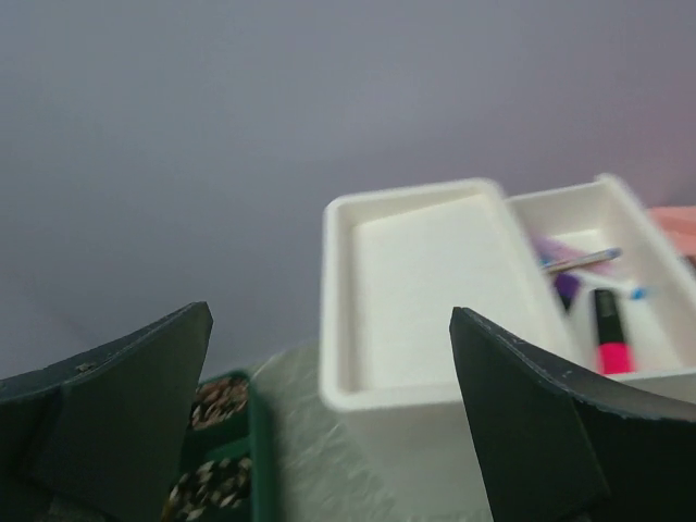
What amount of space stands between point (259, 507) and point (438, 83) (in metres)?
0.53

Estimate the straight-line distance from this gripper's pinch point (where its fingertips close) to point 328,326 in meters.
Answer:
0.23

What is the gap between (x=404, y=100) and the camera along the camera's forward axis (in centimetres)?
50.1

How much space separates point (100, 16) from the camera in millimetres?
400

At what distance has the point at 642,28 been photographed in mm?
494

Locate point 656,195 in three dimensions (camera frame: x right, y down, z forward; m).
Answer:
(0.489, -0.108, 0.664)

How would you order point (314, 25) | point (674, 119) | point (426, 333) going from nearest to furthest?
point (426, 333) < point (314, 25) < point (674, 119)

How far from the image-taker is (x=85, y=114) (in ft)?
1.48

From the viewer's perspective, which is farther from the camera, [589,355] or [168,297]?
[168,297]

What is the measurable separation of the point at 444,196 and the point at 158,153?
33.5 centimetres

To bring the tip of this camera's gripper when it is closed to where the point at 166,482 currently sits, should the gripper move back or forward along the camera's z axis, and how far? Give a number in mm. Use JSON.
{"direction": "back", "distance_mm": 34}

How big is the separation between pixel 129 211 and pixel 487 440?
0.53 meters

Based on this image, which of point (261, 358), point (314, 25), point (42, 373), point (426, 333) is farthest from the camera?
point (261, 358)

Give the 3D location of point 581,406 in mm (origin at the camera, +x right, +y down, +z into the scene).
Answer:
(38, 23, 67)

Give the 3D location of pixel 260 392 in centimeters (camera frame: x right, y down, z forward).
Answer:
(-14.0, 20.8, 69.0)

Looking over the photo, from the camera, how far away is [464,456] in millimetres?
376

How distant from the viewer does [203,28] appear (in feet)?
1.38

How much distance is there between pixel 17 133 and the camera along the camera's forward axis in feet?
1.48

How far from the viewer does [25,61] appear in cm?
41.1

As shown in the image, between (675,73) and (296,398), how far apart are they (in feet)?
2.24

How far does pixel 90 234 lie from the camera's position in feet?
1.77

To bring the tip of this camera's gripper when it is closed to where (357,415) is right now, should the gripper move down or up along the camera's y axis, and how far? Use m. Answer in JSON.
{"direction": "down", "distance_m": 0.096}

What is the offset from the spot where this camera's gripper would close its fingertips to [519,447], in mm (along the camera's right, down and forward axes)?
(43, 21, -59)

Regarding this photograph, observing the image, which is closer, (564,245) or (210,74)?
(210,74)

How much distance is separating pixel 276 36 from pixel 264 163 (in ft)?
0.47

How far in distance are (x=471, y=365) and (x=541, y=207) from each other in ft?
1.40

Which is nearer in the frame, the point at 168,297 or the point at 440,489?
the point at 440,489
